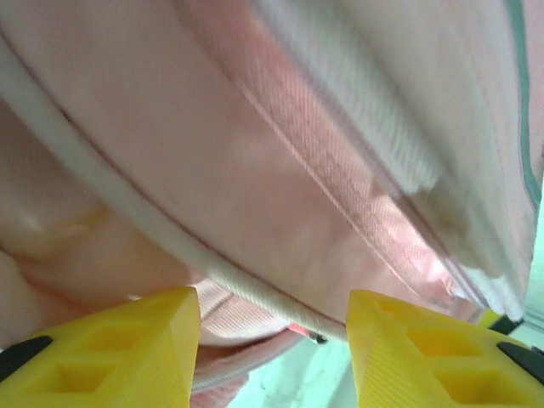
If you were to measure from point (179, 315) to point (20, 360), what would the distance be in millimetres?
30

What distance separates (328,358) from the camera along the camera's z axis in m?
0.59

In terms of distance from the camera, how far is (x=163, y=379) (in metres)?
0.07

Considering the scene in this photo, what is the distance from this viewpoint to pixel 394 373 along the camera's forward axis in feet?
0.20

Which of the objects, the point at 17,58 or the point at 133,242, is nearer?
the point at 17,58

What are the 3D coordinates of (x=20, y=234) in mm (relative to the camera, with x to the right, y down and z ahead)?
(-55, 7, 72)

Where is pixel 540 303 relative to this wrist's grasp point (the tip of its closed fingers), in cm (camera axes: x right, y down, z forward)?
(59.1, 19.3, 62.8)

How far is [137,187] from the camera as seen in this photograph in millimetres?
72

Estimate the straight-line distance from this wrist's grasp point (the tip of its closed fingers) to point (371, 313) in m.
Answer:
0.03

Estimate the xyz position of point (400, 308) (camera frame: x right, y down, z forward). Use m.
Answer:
(0.031, 0.025, 0.078)

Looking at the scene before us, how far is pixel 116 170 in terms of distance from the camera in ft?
0.23

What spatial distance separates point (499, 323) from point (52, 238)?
8.91 inches

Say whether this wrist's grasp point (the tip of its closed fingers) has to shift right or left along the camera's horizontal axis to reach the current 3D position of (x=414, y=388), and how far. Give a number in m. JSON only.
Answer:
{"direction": "right", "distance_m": 0.022}

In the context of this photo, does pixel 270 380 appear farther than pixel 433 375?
Yes

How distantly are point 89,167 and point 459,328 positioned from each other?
0.08 m

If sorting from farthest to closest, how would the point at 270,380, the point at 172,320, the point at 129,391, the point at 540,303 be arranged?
the point at 540,303 > the point at 270,380 > the point at 172,320 > the point at 129,391

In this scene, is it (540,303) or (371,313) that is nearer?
(371,313)

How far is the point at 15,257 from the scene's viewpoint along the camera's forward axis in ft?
0.24

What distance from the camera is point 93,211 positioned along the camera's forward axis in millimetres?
78

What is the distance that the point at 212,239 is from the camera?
8.2 centimetres

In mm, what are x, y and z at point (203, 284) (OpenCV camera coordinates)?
(-20, 24, 97)

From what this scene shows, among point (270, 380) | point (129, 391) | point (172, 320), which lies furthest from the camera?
point (270, 380)

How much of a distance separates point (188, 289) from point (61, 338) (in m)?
0.03

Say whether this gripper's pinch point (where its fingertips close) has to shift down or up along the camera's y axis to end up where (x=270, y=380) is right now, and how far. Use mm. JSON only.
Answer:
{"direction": "down", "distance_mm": 179}

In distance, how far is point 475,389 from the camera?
6.0 centimetres

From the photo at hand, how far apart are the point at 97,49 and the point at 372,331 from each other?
0.08 m
